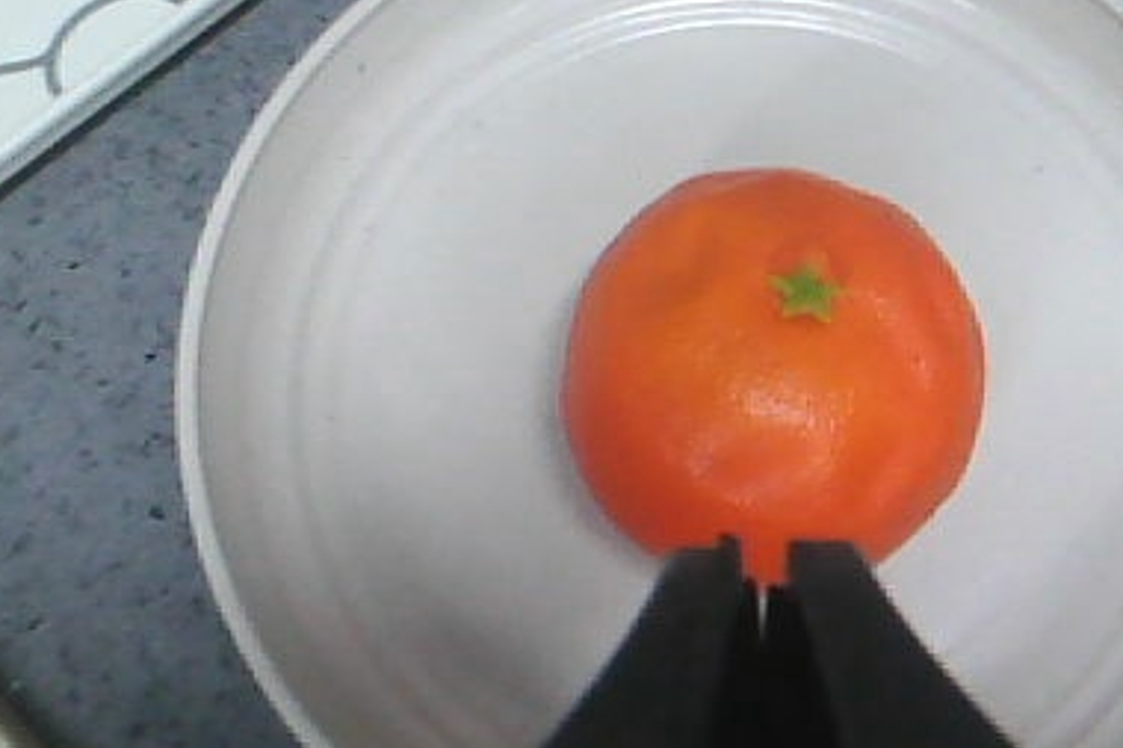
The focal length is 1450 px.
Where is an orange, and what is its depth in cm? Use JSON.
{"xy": [775, 338], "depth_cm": 21.8}
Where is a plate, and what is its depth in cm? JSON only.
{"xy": [636, 31], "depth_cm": 29.6}
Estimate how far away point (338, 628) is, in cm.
25.2
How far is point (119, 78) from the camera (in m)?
0.278
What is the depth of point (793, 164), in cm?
29.7
